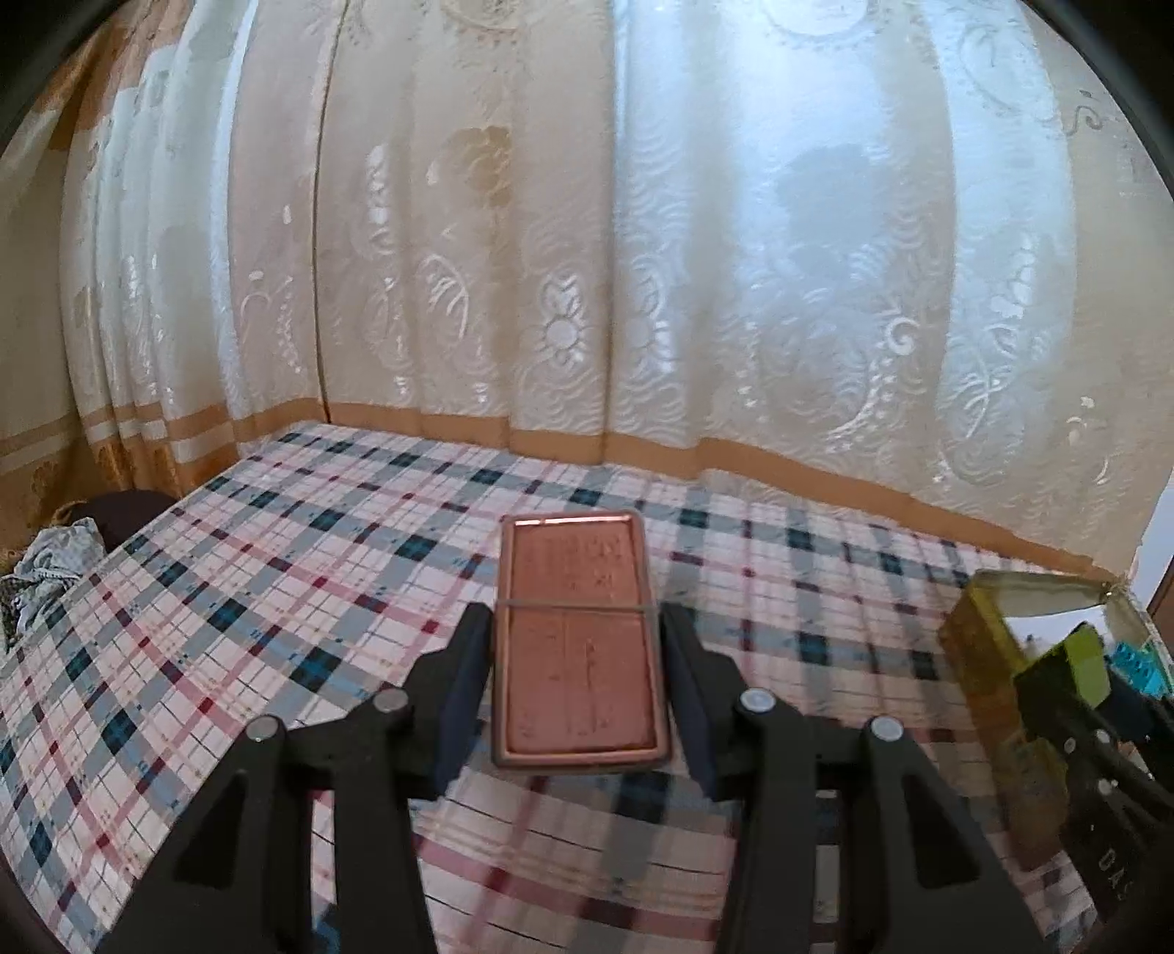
Planning a pinch grasp on the copper-coloured case: how wide is it? Answer in centimeters. Answer: 4.0 centimeters
Which has the larger depth value, the plaid cloth or the copper-coloured case? Answer: the plaid cloth
